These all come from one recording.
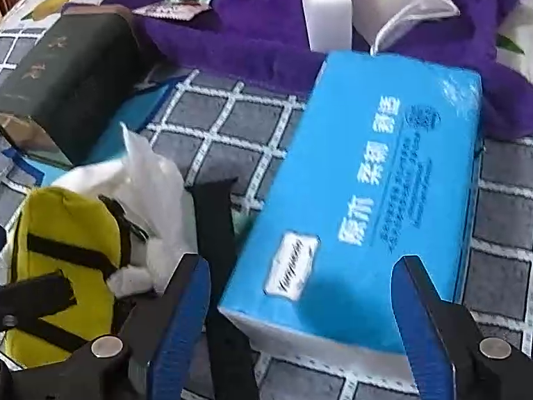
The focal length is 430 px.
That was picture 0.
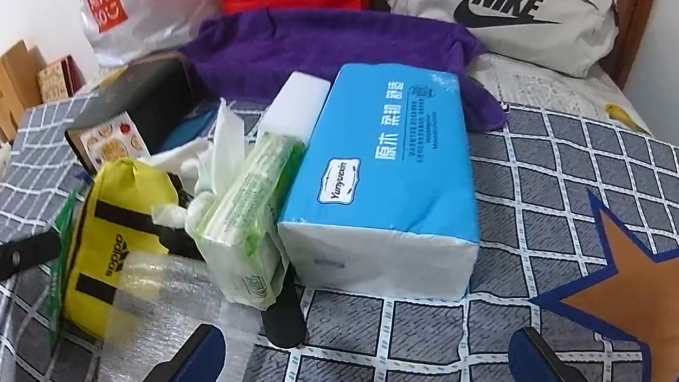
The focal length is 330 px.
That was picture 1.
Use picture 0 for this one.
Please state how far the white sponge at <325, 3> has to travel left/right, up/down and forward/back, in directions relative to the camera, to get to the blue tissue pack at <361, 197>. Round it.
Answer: 1 cm right, 12 cm down, 10 cm back.
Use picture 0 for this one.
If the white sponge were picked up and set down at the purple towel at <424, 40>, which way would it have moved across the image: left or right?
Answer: Right.
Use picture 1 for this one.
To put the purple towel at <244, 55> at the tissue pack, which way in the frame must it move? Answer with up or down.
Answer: Down.
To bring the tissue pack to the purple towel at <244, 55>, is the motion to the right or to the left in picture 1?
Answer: Left.
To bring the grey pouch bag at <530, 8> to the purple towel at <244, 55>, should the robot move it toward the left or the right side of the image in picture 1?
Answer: Left.
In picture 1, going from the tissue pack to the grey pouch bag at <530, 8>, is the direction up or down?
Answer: Up.
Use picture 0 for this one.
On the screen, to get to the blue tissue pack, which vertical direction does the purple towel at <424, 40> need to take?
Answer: Down.
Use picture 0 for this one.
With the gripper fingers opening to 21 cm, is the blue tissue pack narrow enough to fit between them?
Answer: Yes.
